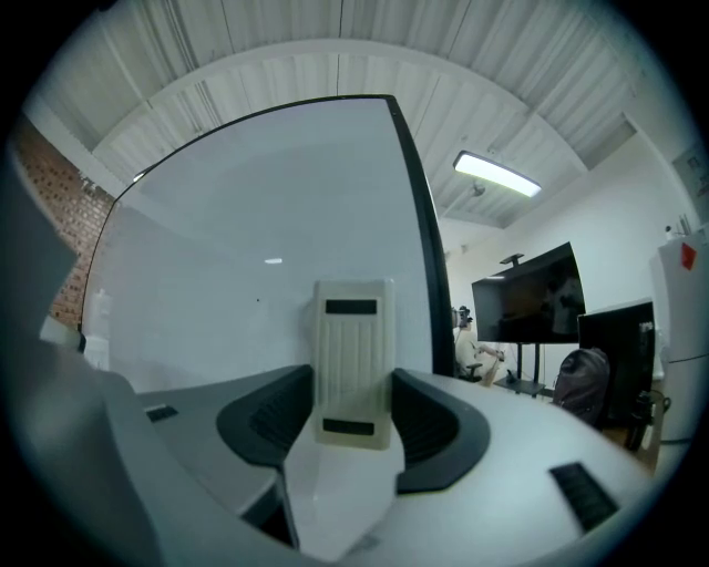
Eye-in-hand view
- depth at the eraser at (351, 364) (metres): 0.097
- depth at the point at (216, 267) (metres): 0.161
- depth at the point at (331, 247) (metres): 0.157
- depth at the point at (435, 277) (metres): 0.142
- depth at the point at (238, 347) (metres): 0.138
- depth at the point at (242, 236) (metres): 0.168
